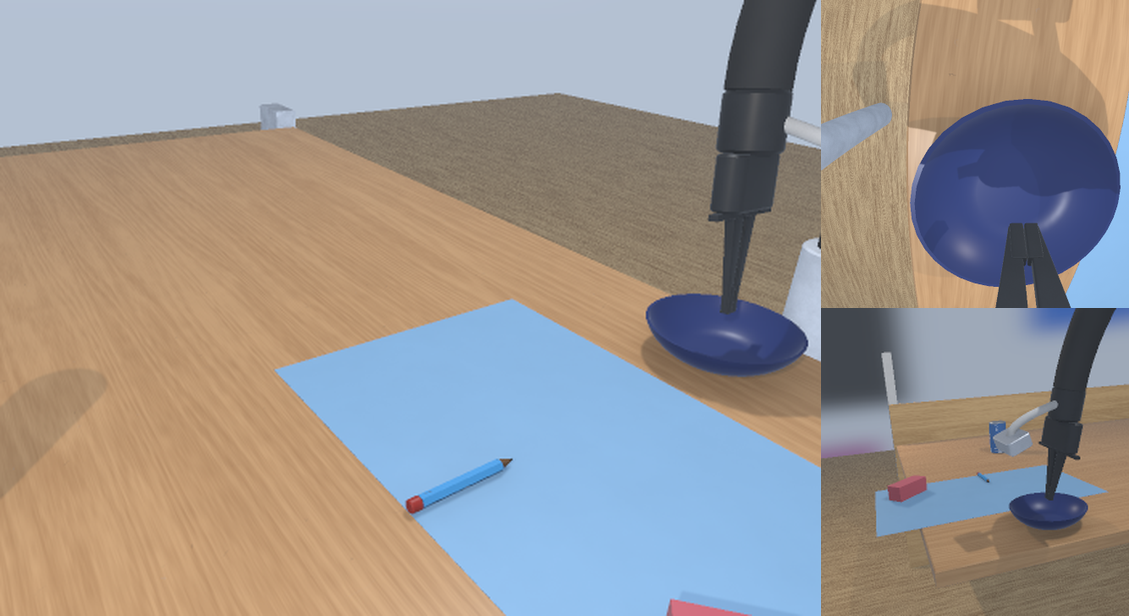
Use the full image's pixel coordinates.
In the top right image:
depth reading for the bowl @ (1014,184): 17.7 centimetres.
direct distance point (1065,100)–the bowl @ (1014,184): 7.4 centimetres.
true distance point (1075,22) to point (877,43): 80.4 centimetres.
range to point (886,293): 113.5 centimetres.
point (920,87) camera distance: 15.6 centimetres.
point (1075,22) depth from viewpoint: 14.3 centimetres.
